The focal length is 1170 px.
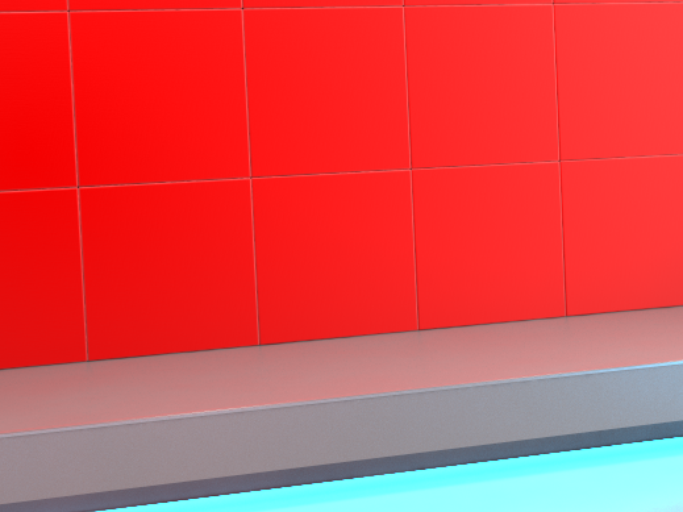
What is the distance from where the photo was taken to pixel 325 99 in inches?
137

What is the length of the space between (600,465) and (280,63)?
1455mm

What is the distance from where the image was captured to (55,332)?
334 centimetres

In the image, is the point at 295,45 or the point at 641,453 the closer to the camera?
the point at 641,453

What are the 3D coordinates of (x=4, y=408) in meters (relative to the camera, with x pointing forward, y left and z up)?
(2.80, 0.80, -0.36)

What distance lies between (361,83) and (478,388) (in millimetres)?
1118

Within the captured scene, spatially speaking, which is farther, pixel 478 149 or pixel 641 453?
pixel 478 149

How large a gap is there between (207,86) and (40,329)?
0.84 metres

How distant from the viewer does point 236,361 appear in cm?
327

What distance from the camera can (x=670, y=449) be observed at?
3.09 meters

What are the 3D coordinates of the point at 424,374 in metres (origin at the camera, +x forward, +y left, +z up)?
(2.96, -0.21, -0.30)

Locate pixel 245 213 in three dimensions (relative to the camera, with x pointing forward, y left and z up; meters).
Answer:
(3.46, 0.28, 0.13)

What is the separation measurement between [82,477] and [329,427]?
57 cm

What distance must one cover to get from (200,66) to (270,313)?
76 centimetres

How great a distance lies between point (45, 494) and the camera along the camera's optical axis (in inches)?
102

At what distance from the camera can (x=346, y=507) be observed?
9.00 feet

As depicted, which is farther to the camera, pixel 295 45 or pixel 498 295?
pixel 498 295

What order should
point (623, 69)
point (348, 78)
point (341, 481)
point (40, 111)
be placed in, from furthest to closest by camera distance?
point (623, 69), point (348, 78), point (40, 111), point (341, 481)

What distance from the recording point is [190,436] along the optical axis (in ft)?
8.70

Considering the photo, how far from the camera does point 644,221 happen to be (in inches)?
150

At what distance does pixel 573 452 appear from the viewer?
10.2ft

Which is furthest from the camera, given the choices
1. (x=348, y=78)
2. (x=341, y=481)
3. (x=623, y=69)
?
(x=623, y=69)

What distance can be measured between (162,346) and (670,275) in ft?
5.47
